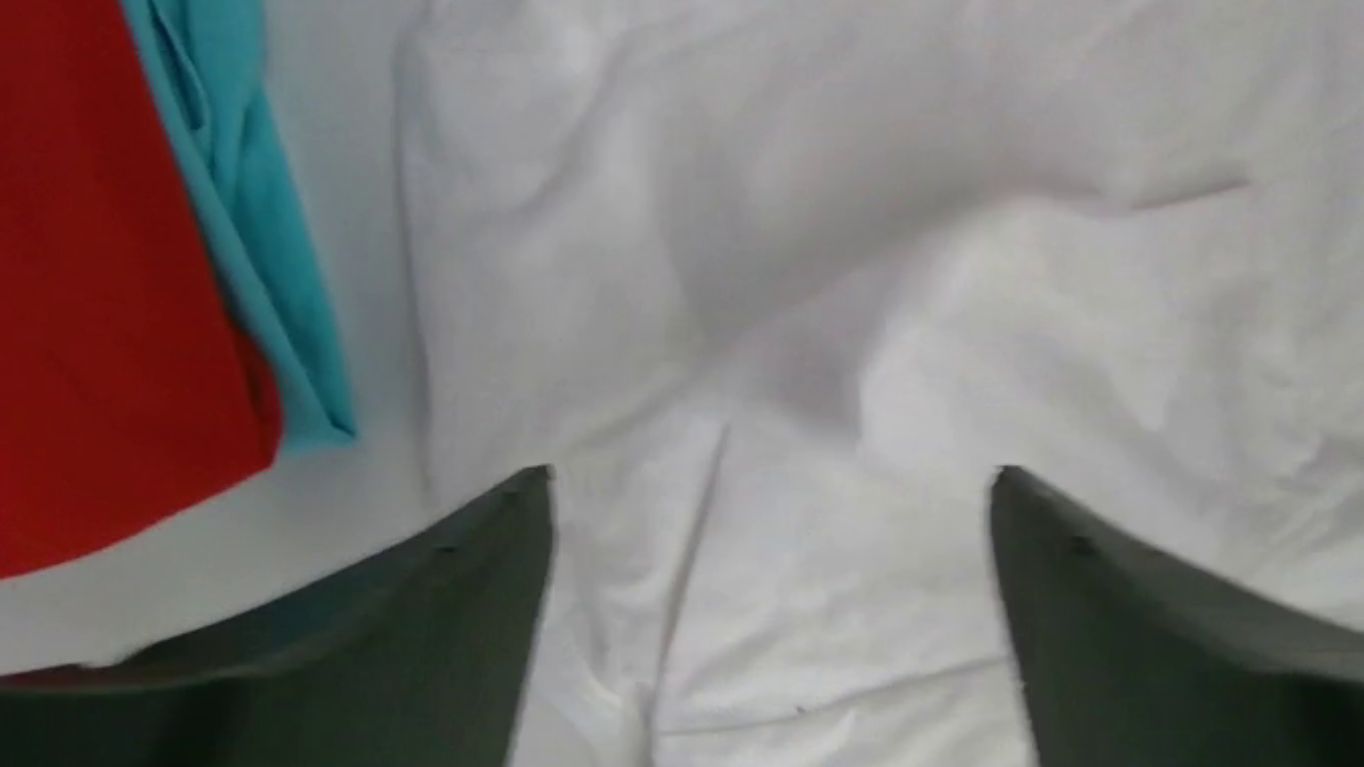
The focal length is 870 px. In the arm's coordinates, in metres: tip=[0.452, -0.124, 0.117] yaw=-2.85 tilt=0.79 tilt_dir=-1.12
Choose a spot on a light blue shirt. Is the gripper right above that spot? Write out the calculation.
Light blue shirt: pixel (219, 132)
Where the gripper would land: (831, 408)
Offset right in the picture ≈ -0.175 m
Offset up in the picture ≈ 0.081 m
Picture right, in the arm's axes = (cos(yaw), sin(yaw)) = (cos(-2.85), sin(-2.85)) = (-0.958, -0.287)
Picture up, in the arm's axes = (-sin(yaw), cos(yaw)) = (0.287, -0.958)
Move = offset right × picture right + offset up × picture up = -0.175 × (-0.958, -0.287) + 0.081 × (0.287, -0.958) = (0.191, -0.027) m
New position = tip + move = (0.452, -0.124) + (0.191, -0.027) = (0.643, -0.151) m
Length of the move = √(0.191² + (-0.027)²) = 0.193 m
Lined up (within 0.02 m)? 0.193 ≥ 0.02, so no
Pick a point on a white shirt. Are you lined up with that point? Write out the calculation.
White shirt: pixel (1049, 193)
Where the gripper would land: (831, 408)
Offset right in the picture ≈ 0.060 m
Offset up in the picture ≈ 0.059 m
Picture right, in the arm's axes = (cos(yaw), sin(yaw)) = (cos(-2.85), sin(-2.85)) = (-0.958, -0.287)
Picture up, in the arm's axes = (-sin(yaw), cos(yaw)) = (0.287, -0.958)
Move = offset right × picture right + offset up × picture up = 0.060 × (-0.958, -0.287) + 0.059 × (0.287, -0.958) = (-0.041, -0.074) m
New position = tip + move = (0.452, -0.124) + (-0.041, -0.074) = (0.411, -0.198) m
Length of the move = √((-0.041)² + (-0.074)²) = 0.085 m
Lined up (within 0.02 m)? 0.085 ≥ 0.02, so no
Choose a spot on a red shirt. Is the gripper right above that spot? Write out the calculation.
Red shirt: pixel (57, 233)
Where the gripper would land: (831, 408)
Offset right in the picture ≈ -0.200 m
Offset up in the picture ≈ 0.051 m
Picture right, in the arm's axes = (cos(yaw), sin(yaw)) = (cos(-2.85), sin(-2.85)) = (-0.958, -0.287)
Picture up, in the arm's axes = (-sin(yaw), cos(yaw)) = (0.287, -0.958)
Move = offset right × picture right + offset up × picture up = -0.200 × (-0.958, -0.287) + 0.051 × (0.287, -0.958) = (0.206, 0.009) m
New position = tip + move = (0.452, -0.124) + (0.206, 0.009) = (0.658, -0.115) m
Length of the move = √(0.206² + 0.009²) = 0.206 m
Lined up (within 0.02 m)? 0.206 ≥ 0.02, so no
